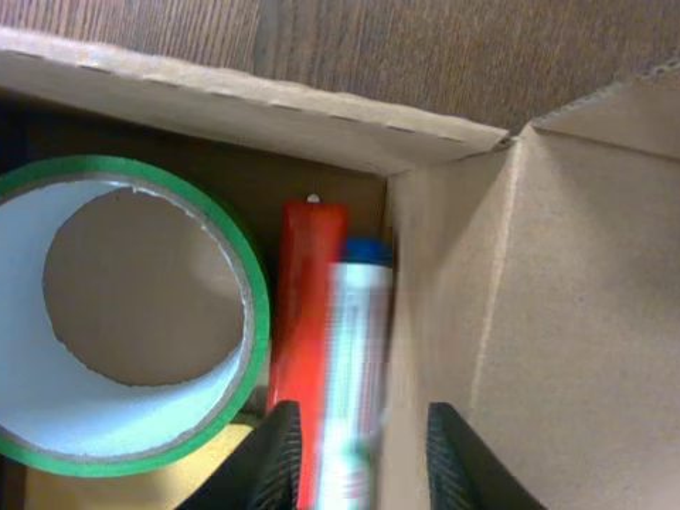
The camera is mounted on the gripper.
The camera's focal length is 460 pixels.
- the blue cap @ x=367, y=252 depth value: 6in.
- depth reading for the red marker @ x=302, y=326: 6in.
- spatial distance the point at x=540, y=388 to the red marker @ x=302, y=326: 3in.
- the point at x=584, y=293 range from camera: 4in.
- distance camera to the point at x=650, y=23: 7in.
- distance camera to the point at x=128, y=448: 5in.
